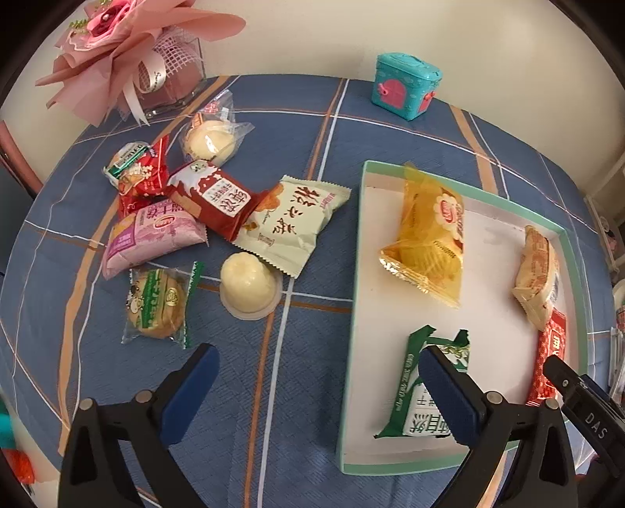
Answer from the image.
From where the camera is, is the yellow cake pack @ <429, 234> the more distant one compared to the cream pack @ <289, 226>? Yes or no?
no

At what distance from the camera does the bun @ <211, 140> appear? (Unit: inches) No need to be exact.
7 in

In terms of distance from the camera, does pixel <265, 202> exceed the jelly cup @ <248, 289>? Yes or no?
yes

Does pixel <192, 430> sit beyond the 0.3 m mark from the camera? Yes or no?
no

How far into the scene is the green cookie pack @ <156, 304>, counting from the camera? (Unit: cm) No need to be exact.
14 cm

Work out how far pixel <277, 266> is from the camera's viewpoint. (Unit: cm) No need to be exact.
17 cm

